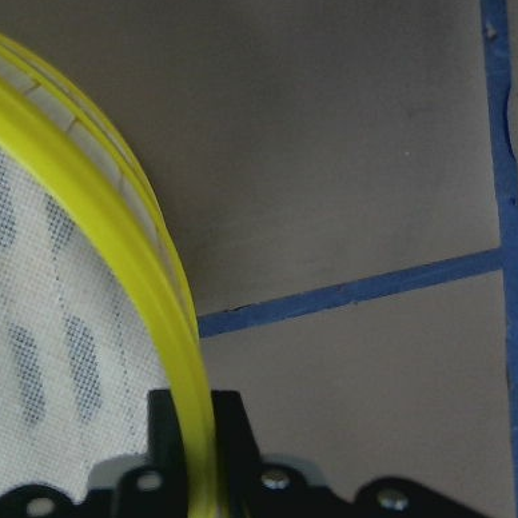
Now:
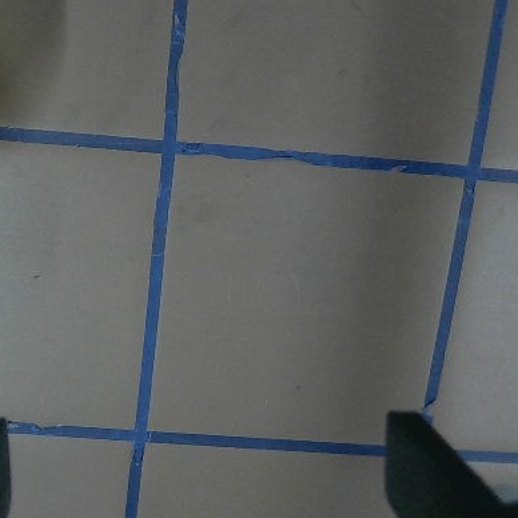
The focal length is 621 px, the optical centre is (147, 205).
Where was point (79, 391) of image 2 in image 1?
out of view
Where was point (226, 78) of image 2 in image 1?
out of view
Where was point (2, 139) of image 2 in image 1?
[222, 332]
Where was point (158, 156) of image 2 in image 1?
[498, 276]
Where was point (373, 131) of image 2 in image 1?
out of view
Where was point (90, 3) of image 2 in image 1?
[326, 50]
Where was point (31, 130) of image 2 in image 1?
[270, 302]
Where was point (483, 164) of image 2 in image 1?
out of view
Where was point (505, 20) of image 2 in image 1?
out of view
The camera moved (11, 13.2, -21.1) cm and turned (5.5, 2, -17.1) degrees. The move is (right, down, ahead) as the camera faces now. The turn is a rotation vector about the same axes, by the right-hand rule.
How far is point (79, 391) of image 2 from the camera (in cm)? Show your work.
Match in image 1: out of view, so can't triangulate
Depth by eye ≈ 49.9 cm
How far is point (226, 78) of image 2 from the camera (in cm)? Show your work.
Match in image 1: out of view, so can't triangulate
Depth by eye ≈ 46.0 cm
